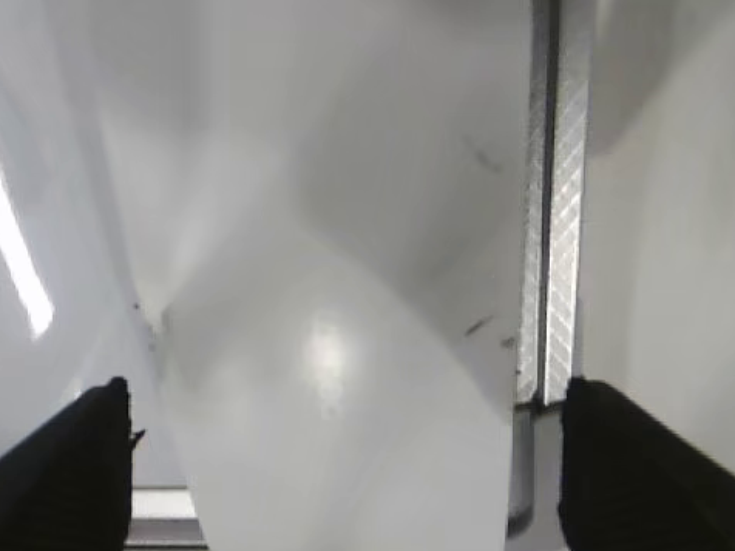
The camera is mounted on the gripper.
Can you tell me whether the eraser @ <332, 241> or the spot at <53, 539> is closer to the camera? Answer in a sentence. The nearer one is the spot at <53, 539>.
From the camera, how far is the spot at <663, 264> (cm)? A rough figure will do. Tell me briefly. About 17 cm from the camera.
How far is the spot at <84, 304> from where the picture was taken (cm)? A rough figure will do. Answer in a sentence. It's about 19 cm away.
